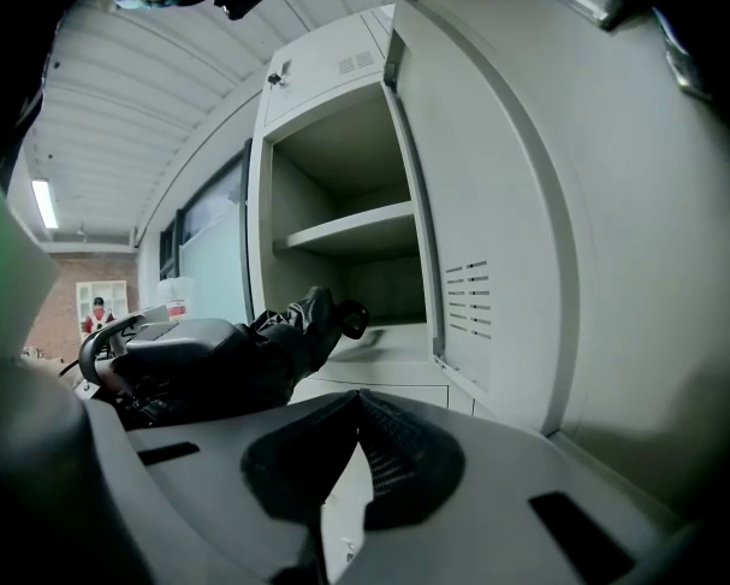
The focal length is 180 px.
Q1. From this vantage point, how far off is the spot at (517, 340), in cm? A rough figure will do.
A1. 8cm

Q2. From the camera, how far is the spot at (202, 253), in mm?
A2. 1541mm

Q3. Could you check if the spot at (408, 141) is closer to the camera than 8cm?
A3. no

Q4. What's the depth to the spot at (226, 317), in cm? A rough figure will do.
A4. 135cm

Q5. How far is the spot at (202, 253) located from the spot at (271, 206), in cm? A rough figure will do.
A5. 203cm

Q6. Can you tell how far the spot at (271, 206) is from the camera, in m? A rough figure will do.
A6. 0.28m

